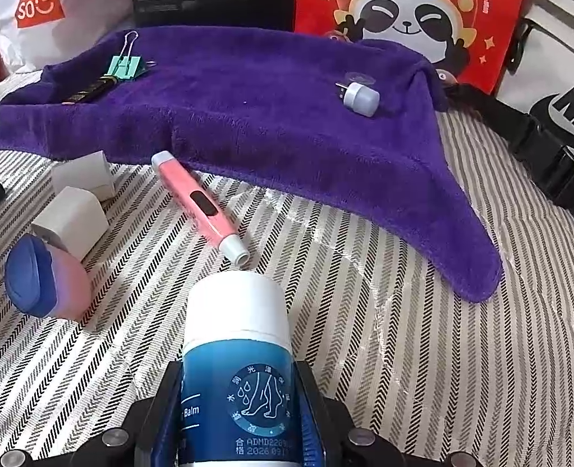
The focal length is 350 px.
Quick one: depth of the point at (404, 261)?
around 16 cm
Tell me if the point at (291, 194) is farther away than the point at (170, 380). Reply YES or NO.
YES
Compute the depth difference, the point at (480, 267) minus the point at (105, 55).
around -16 cm
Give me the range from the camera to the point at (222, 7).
around 34 cm
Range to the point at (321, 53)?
around 31 cm
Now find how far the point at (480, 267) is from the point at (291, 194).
around 11 cm
